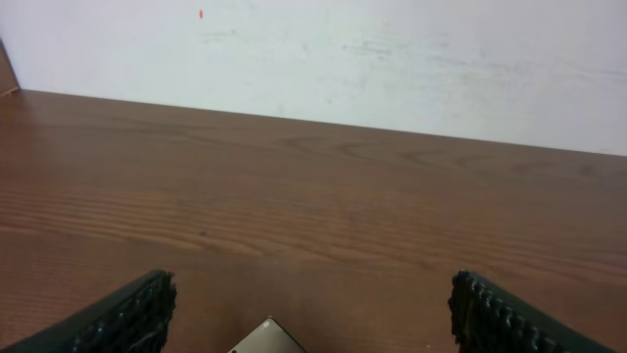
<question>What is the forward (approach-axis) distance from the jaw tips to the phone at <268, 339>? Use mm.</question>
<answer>89 mm</answer>
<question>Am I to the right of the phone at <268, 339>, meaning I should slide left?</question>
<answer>yes</answer>
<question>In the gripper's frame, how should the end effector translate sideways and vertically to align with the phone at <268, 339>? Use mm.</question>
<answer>34 mm to the left and 142 mm down</answer>
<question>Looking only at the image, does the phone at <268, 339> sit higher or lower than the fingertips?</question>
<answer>lower</answer>
